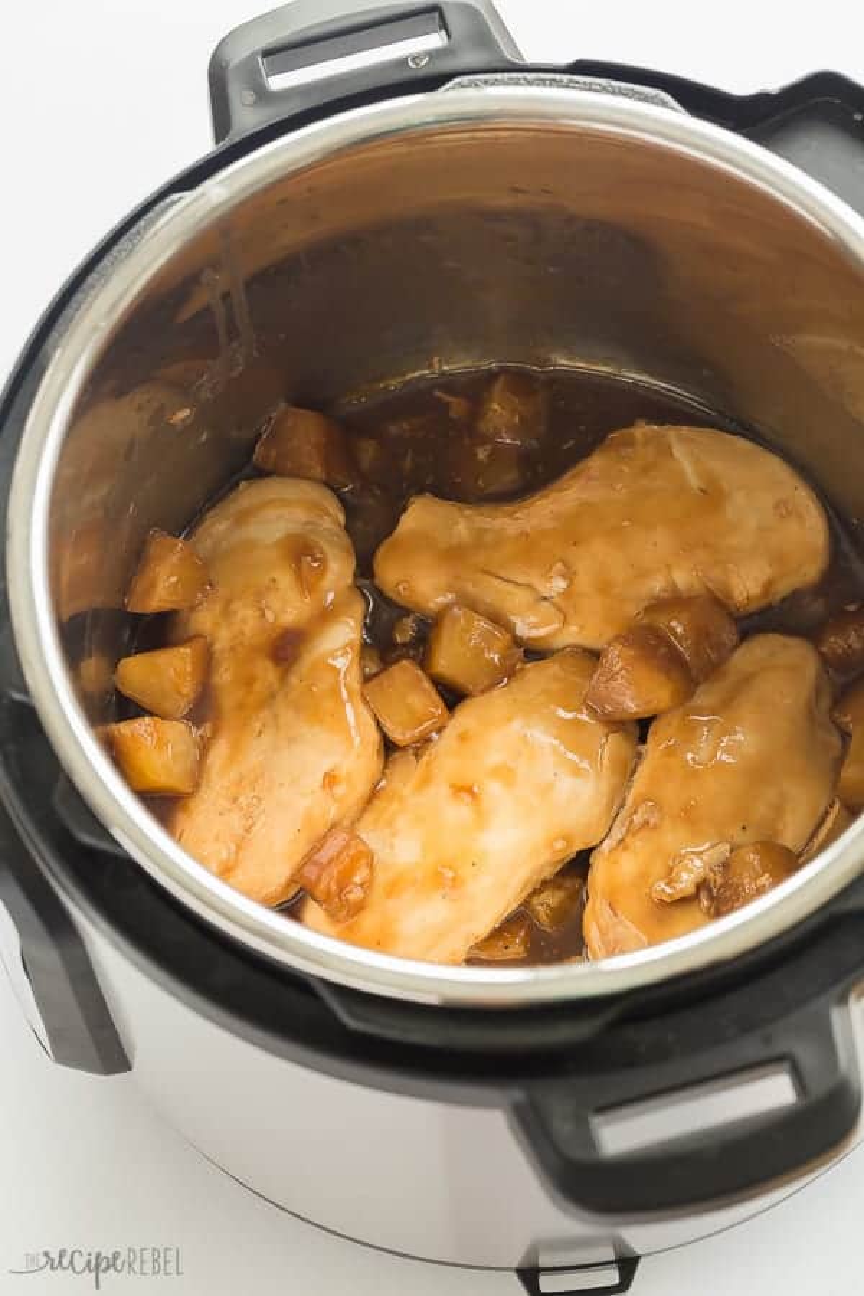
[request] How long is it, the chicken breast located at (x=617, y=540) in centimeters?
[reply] around 14.8 centimeters
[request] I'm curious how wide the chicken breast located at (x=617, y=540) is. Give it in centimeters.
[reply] around 6.1 centimeters
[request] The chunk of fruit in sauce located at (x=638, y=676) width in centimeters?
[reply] around 2.7 centimeters
